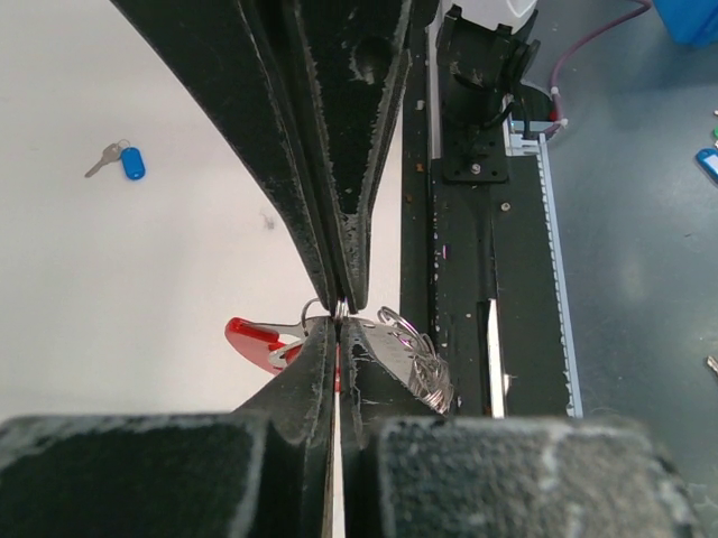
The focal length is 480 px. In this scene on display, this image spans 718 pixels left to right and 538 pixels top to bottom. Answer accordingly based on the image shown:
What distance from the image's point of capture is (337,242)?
4.70 inches

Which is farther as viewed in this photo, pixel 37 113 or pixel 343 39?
pixel 37 113

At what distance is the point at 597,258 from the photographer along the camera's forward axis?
1.620 ft

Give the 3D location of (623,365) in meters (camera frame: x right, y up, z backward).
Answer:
(0.243, -0.089, -0.449)

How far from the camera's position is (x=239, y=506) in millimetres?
31

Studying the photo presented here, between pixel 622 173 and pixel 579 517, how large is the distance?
58.8cm

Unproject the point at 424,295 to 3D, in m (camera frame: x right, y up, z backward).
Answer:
(0.066, -0.027, -0.493)

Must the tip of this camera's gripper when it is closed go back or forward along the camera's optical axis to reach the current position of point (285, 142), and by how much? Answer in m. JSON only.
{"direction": "back", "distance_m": 0.052}

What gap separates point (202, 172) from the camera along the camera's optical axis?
0.554 meters

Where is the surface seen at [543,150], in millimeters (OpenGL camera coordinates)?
(208, 133, -549)

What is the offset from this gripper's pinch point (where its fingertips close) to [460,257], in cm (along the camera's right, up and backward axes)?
(11.0, 3.0, -34.9)

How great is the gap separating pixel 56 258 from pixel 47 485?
1.882ft

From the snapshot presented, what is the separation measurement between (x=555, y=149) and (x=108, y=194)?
514mm

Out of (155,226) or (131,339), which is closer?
(131,339)

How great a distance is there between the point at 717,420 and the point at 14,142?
80.9 cm

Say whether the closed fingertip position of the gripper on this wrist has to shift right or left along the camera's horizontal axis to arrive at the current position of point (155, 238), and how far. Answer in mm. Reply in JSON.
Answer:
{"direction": "left", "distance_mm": 217}

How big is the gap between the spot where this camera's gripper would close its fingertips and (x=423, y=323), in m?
0.343

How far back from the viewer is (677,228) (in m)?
0.506

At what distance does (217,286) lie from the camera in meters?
0.496

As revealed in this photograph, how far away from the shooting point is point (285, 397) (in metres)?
0.086

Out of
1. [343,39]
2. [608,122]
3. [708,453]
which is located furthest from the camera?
[608,122]

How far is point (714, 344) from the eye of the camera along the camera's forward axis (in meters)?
0.455

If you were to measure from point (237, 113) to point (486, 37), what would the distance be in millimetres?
411

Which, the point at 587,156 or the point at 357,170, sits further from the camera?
the point at 587,156

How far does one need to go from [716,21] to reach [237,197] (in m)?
0.591

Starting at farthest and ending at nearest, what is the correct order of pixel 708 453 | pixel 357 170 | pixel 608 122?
1. pixel 608 122
2. pixel 708 453
3. pixel 357 170

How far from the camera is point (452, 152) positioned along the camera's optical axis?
0.541 meters
